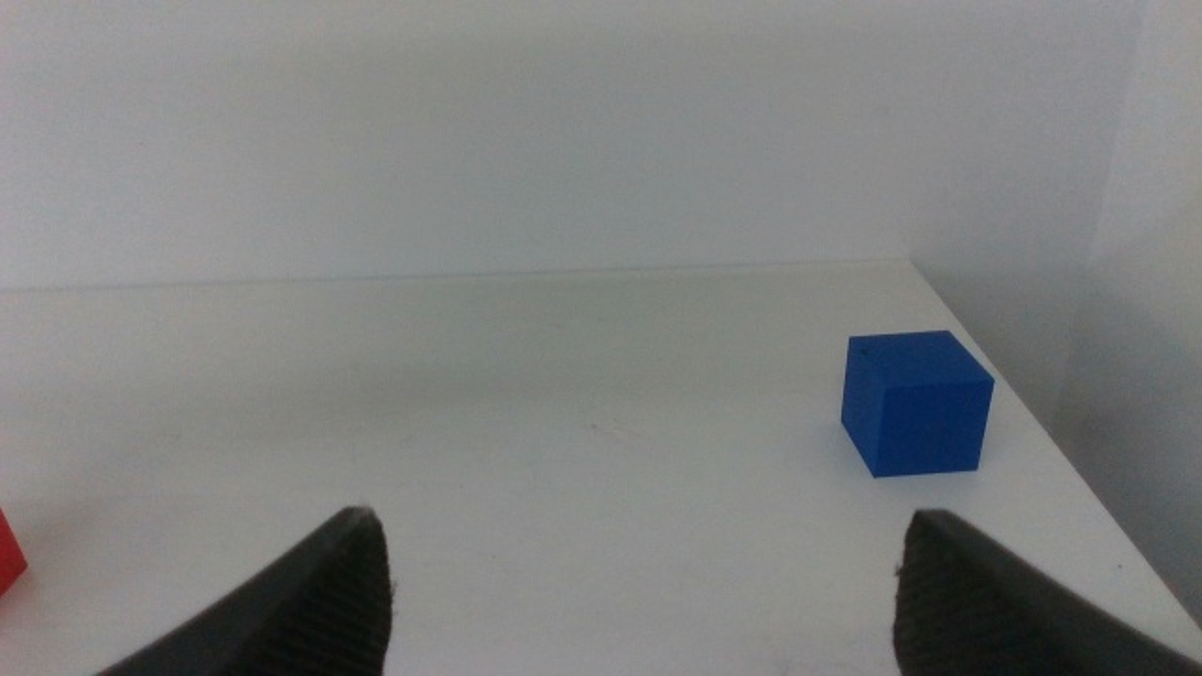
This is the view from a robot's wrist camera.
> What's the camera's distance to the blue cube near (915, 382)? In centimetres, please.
It's about 37.8 cm away.
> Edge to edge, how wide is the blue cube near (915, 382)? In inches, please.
Around 2.8 in across.
